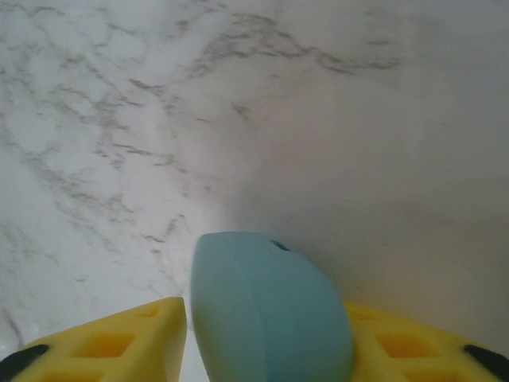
Distance, please: fingertips to the case at (266, 302). (in centimeters)
About 2.8 cm.

